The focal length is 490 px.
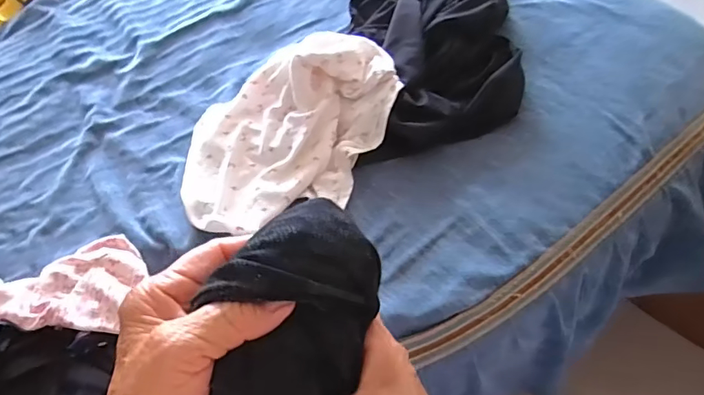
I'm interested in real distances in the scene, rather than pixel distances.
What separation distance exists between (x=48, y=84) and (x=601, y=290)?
72.3 cm

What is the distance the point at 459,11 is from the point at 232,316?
1.662 ft

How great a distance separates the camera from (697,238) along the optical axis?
0.55 metres

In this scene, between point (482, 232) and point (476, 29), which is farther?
point (476, 29)

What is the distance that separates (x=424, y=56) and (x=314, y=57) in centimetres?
13.4

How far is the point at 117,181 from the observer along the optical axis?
55.9 centimetres

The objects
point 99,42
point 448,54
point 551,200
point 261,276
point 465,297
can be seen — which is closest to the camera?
point 261,276

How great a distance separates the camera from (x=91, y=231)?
52.4cm

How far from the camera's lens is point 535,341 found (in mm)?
476

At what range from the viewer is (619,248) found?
0.50 meters

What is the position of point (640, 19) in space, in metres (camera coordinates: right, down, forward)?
(0.369, -0.227, 0.638)

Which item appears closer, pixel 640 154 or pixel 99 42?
pixel 640 154

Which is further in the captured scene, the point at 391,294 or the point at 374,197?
the point at 374,197

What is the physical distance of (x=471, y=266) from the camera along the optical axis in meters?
0.45

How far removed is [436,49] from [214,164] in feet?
0.95

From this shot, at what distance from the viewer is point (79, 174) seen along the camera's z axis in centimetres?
56.9

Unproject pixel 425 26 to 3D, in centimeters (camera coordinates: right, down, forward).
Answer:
(8.9, -20.6, 60.0)

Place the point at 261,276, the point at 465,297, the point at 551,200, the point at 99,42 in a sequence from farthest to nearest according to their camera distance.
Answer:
the point at 99,42 > the point at 551,200 > the point at 465,297 > the point at 261,276

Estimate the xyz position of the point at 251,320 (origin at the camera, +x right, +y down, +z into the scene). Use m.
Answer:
(-0.046, 0.057, 0.225)

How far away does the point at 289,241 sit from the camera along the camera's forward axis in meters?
0.23

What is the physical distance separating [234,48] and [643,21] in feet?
1.77

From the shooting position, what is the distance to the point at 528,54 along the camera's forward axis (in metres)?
0.64

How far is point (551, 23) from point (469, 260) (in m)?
0.38
